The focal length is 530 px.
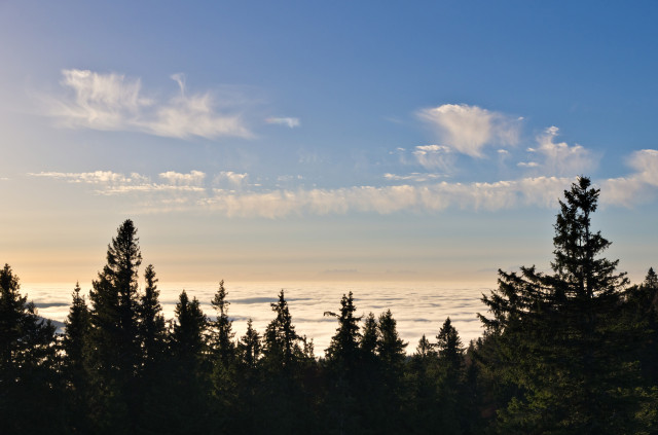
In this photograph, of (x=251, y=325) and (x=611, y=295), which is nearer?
(x=611, y=295)

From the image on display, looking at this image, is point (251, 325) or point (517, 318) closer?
point (517, 318)

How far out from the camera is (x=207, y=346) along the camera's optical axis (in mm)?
51000

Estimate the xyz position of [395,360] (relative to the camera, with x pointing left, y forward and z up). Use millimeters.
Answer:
(-7062, 56969, -15219)

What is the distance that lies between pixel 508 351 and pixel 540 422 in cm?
362

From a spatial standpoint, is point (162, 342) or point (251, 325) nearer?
point (162, 342)

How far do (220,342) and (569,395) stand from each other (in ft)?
135

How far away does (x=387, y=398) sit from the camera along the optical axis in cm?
5291

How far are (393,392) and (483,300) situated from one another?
28800 mm

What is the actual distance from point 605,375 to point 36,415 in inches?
1261

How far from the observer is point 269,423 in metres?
44.9

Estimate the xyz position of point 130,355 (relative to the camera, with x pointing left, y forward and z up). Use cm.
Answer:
(1445, 3884, -1000)

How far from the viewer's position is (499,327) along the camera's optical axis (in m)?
29.4

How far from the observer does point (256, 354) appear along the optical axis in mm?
54031

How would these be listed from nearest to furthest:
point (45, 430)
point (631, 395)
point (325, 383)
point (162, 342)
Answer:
point (631, 395) → point (45, 430) → point (162, 342) → point (325, 383)

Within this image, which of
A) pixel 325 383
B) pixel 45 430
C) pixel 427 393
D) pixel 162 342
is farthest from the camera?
pixel 427 393

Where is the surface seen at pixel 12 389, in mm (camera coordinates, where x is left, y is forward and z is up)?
(18912, 32000, -10271)

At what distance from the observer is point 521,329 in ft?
89.5

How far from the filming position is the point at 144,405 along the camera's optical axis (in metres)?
37.9

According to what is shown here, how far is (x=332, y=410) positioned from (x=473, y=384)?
3765cm

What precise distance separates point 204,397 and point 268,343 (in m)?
11.2

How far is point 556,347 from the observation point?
26094mm

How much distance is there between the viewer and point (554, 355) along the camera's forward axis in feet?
85.1
